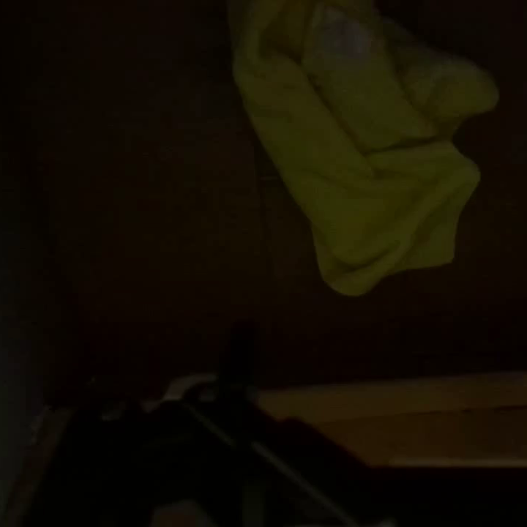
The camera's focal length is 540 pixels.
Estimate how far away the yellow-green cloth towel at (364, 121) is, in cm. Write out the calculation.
Actual size ≈ 14.9 cm
Edges: (269, 156), (490, 76)
Apparent size = √((490 - 269)² + (156 - 76)²) = 235 px
Distance = focal length · actual size / apparent size = 540 · 14.9 / 235 = 34.2 cm
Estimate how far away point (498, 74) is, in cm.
36.5
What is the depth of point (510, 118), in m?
0.380
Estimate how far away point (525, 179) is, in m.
0.403
